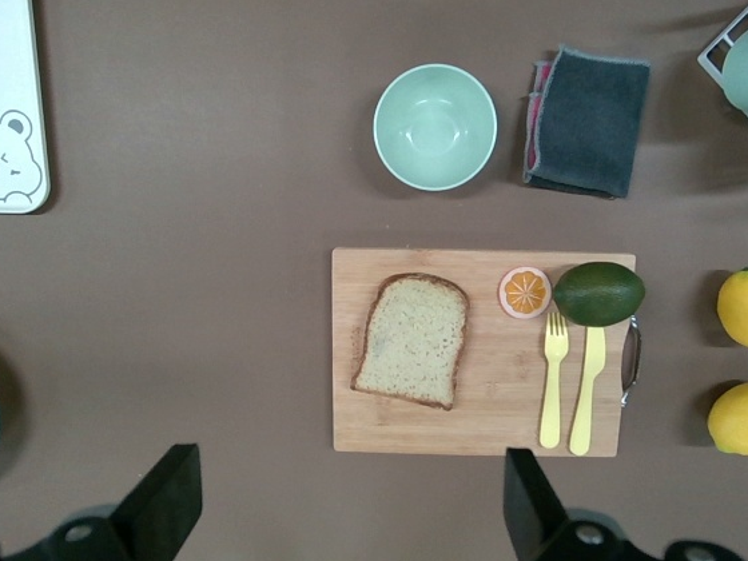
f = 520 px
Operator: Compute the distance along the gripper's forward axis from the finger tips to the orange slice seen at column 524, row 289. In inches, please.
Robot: 15.9 inches
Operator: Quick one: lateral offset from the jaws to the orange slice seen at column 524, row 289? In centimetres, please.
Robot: Right: 16.0 centimetres
